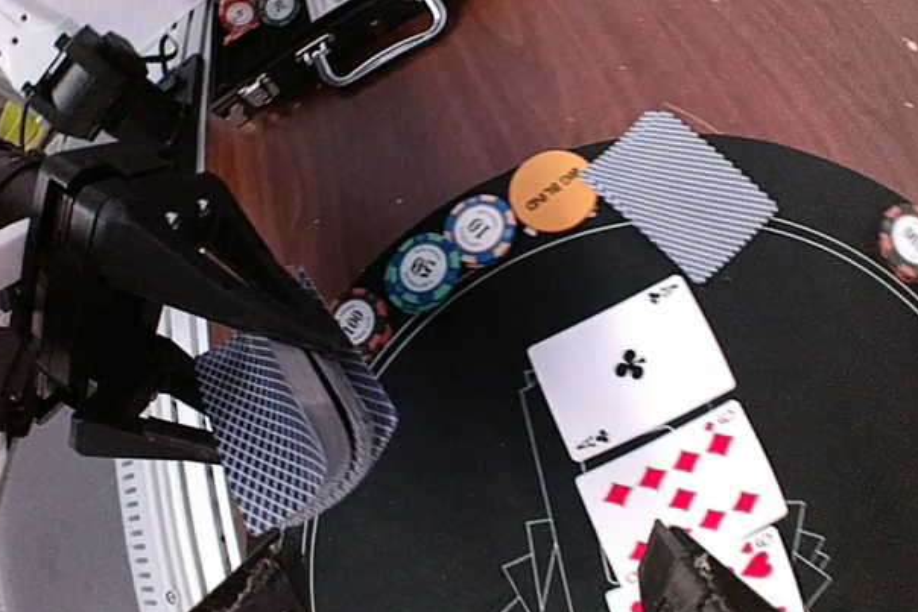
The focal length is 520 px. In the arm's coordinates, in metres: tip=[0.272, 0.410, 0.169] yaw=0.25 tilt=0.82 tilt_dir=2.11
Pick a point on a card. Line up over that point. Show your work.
Card: pixel (639, 365)
Where the gripper would land: (571, 509)
Error right in the picture ≈ 0.036 m
Error up in the picture ≈ 0.066 m
Picture right, in the arm's axes = (cos(yaw), sin(yaw)) = (cos(0.25), sin(0.25)) = (0.969, 0.247)
Picture up, in the arm's axes = (-sin(yaw), cos(yaw)) = (-0.247, 0.969)
Move = error right · picture right + error up · picture up = 0.036 · (0.969, 0.247) + 0.066 · (-0.247, 0.969) = (0.019, 0.073) m
Target = tip + move = (0.272, 0.410) + (0.019, 0.073) = (0.291, 0.483) m
Length of the move = √(0.019² + 0.073²) = 0.075 m
Lined up to begin with (within 0.02 m)? 0.075 ≥ 0.02, so no
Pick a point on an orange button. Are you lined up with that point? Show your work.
Orange button: pixel (550, 199)
Where the gripper would land: (571, 509)
Error right in the picture ≈ 0.002 m
Error up in the picture ≈ 0.158 m
Picture right, in the arm's axes = (cos(yaw), sin(yaw)) = (cos(0.25), sin(0.25)) = (0.969, 0.247)
Picture up, in the arm's axes = (-sin(yaw), cos(yaw)) = (-0.247, 0.969)
Move = error right · picture right + error up · picture up = 0.002 · (0.969, 0.247) + 0.158 · (-0.247, 0.969) = (-0.037, 0.154) m
Target = tip + move = (0.272, 0.410) + (-0.037, 0.154) = (0.235, 0.564) m
Length of the move = √((-0.037)² + 0.154²) = 0.158 m
Lined up (within 0.02 m)? 0.158 ≥ 0.02, so no
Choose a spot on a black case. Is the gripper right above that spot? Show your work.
Black case: pixel (274, 58)
Where the gripper would land: (571, 509)
Error right in the picture ≈ -0.189 m
Error up in the picture ≈ 0.310 m
Picture right, in the arm's axes = (cos(yaw), sin(yaw)) = (cos(0.25), sin(0.25)) = (0.969, 0.247)
Picture up, in the arm's axes = (-sin(yaw), cos(yaw)) = (-0.247, 0.969)
Move = error right · picture right + error up · picture up = -0.189 · (0.969, 0.247) + 0.310 · (-0.247, 0.969) = (-0.260, 0.254) m
Target = tip + move = (0.272, 0.410) + (-0.260, 0.254) = (0.012, 0.664) m
Length of the move = √((-0.260)² + 0.254²) = 0.363 m
Lined up (within 0.02 m)? 0.363 ≥ 0.02, so no
